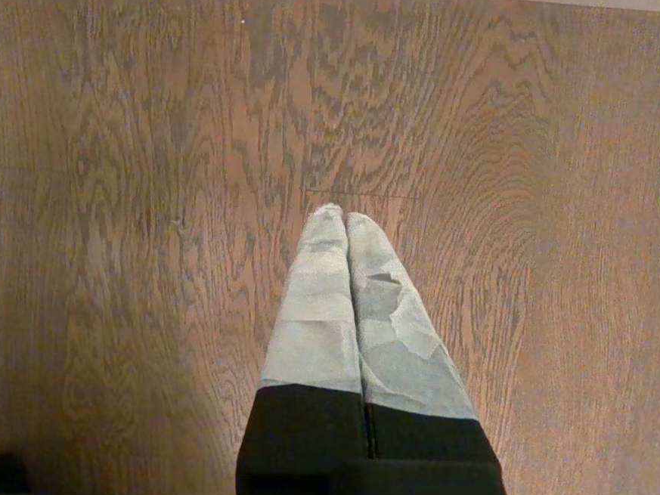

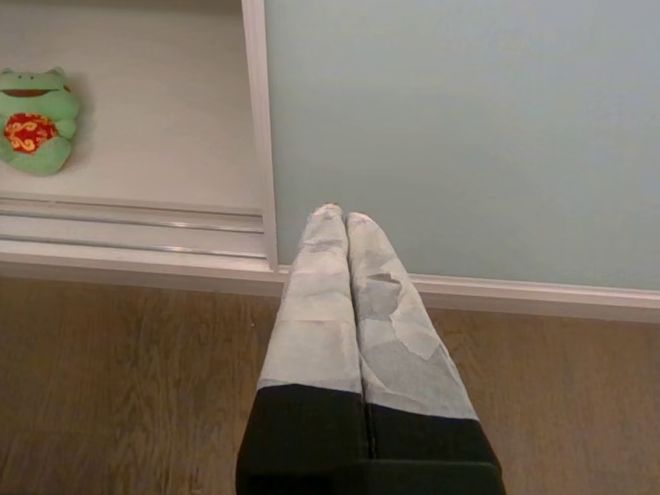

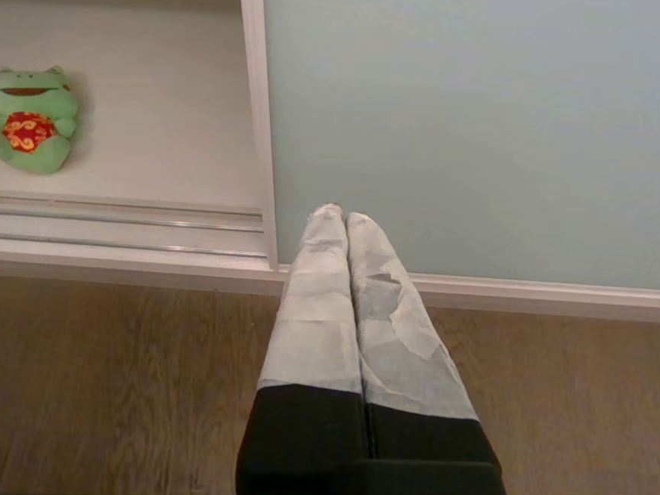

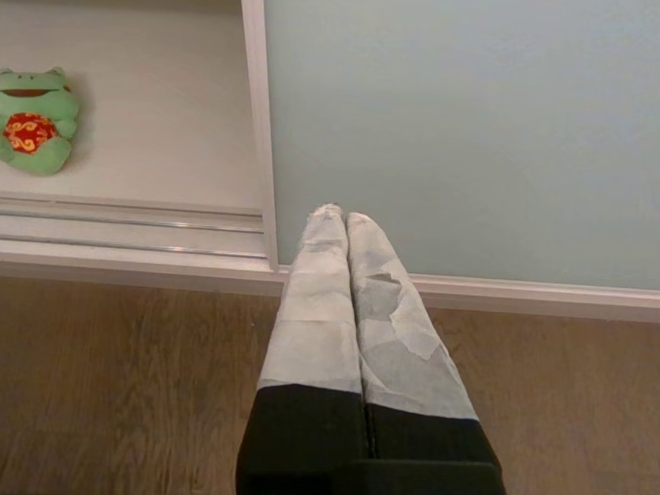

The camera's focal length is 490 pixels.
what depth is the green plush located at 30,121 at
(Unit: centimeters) 67.3 centimeters
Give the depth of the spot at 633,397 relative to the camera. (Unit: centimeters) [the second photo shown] 72.9 centimeters
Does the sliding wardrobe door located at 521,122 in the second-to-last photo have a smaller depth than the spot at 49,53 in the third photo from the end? yes
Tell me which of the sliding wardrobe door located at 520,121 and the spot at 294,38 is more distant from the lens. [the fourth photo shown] the sliding wardrobe door located at 520,121
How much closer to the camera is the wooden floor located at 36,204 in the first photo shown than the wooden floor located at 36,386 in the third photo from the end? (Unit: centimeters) 14.1 centimeters
